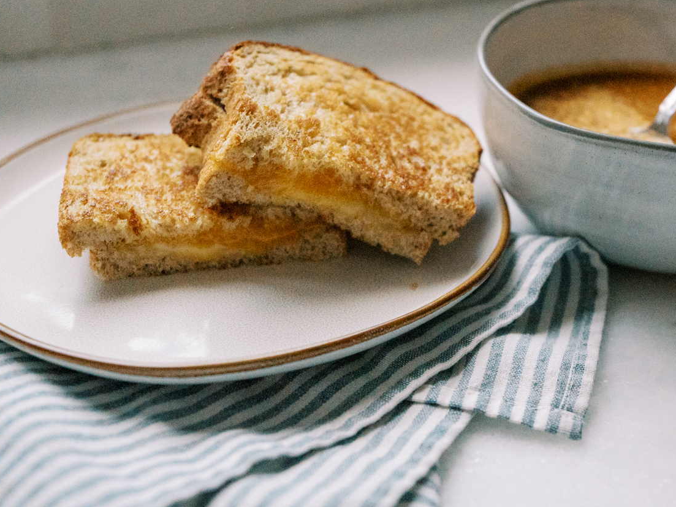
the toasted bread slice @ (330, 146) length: 11 cm
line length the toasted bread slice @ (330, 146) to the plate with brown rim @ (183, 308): 8 cm
